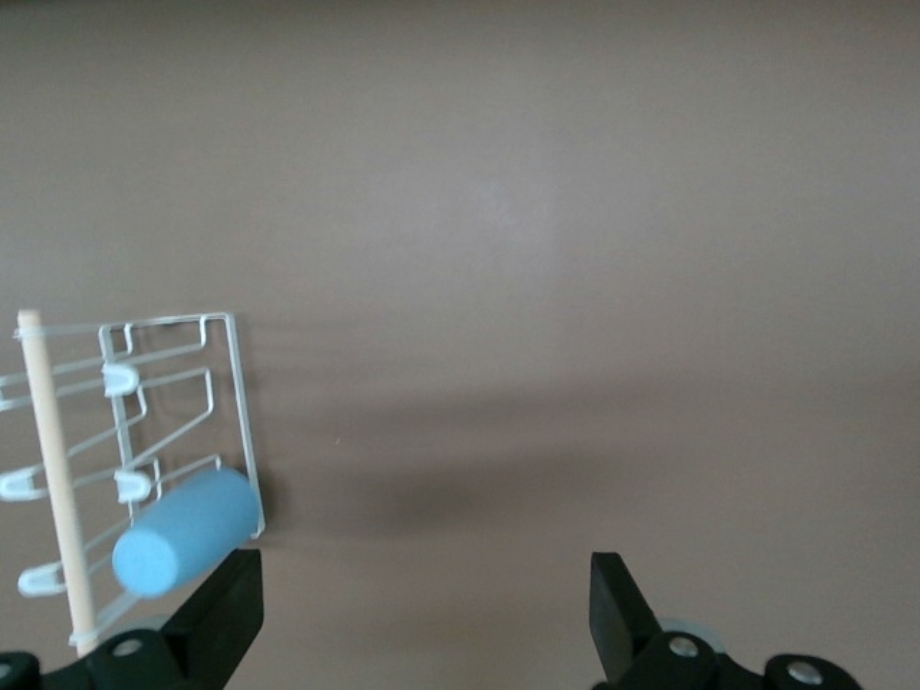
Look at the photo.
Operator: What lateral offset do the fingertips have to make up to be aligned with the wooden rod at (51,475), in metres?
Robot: left by 0.284 m
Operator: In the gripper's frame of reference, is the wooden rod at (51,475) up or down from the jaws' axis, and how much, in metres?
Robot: down by 0.046 m
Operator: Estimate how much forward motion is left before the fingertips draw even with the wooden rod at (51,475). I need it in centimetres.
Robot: ~22.4 cm
